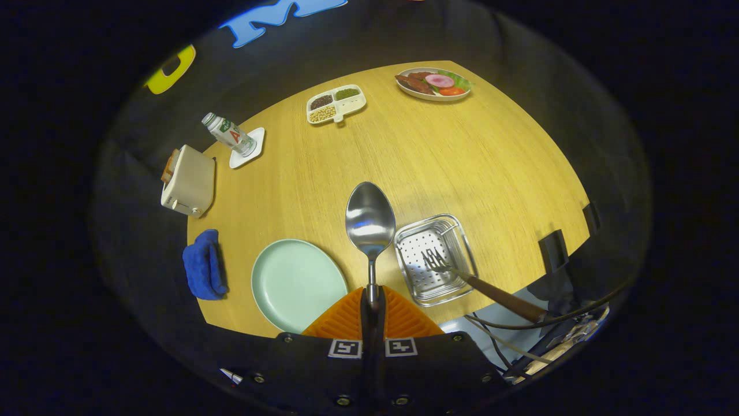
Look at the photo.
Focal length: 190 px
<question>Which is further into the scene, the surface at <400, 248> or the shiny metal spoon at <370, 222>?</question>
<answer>surface at <400, 248></answer>
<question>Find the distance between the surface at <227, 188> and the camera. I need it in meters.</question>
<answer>0.386</answer>
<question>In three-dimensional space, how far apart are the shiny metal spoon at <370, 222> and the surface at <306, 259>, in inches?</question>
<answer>8.1</answer>
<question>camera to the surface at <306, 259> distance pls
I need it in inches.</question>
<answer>11.4</answer>
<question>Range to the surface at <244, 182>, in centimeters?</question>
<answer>37.9</answer>
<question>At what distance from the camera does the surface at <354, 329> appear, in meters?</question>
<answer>0.080</answer>
